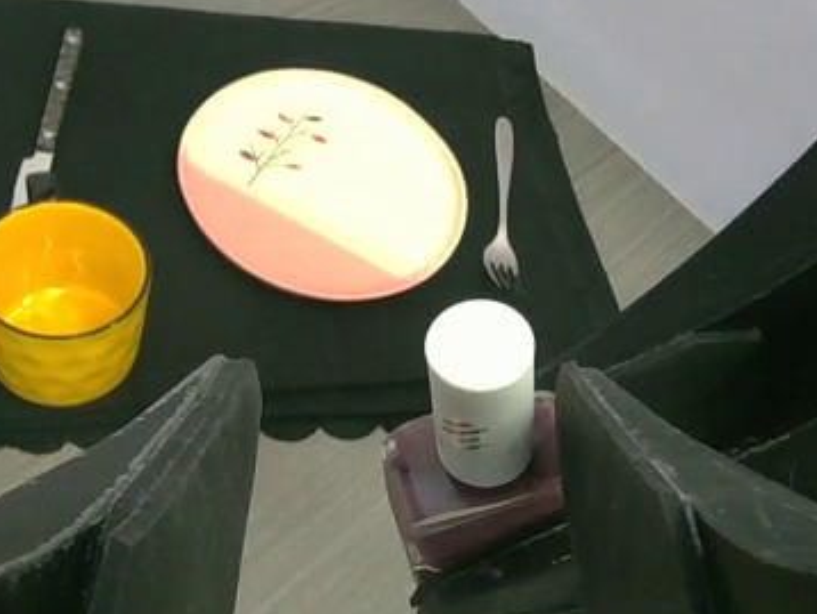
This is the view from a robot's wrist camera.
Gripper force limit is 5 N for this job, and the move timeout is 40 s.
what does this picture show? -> A wrist or gripper camera view of a plate, cutlery and a yellow cup on a dark cloth, with a white-capped bottle by the gripper's jaws.
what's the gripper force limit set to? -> 5 N
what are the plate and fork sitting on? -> They're on a dark cloth with a scalloped edge.
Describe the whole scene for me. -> A place setting is laid out on a dark cloth, with a cream and pink plate, a fork on one side, a knife on the other and a yellow cup. In front, near the dark gripper jaws, is a small bottle with a white cylindrical cap and a dark reddish-brown body. The floor or tabletop around the cloth looks like greyish wood.
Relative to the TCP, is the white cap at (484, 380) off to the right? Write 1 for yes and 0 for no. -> 1
